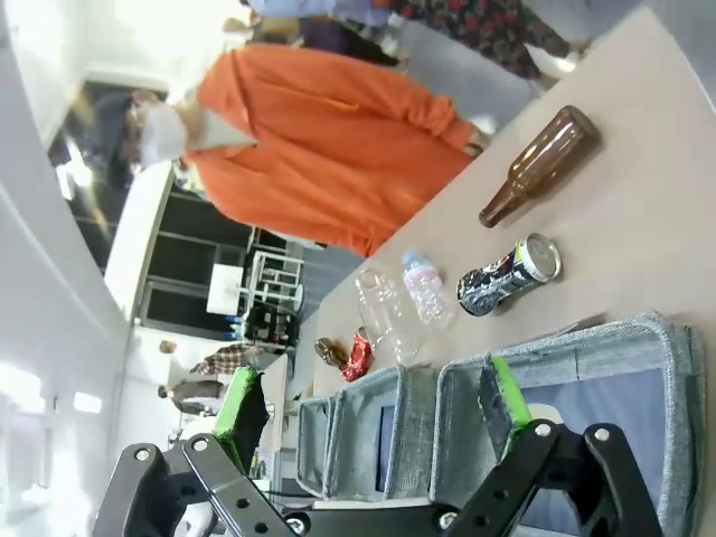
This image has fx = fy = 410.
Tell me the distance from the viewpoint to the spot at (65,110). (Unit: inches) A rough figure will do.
Its depth is about 157 in.
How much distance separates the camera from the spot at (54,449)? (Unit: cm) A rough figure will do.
It's about 263 cm away.
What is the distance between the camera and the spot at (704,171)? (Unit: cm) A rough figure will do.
It's roughly 25 cm from the lens.
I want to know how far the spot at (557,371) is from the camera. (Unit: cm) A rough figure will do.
Approximately 37 cm.
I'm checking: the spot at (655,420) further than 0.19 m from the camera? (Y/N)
Y
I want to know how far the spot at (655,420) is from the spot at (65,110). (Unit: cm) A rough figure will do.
It's about 595 cm.
